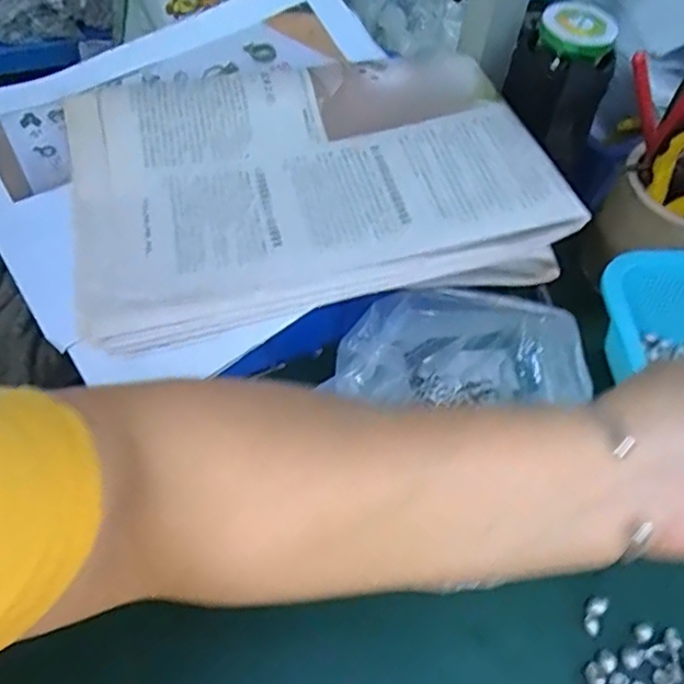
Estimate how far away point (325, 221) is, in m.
0.387
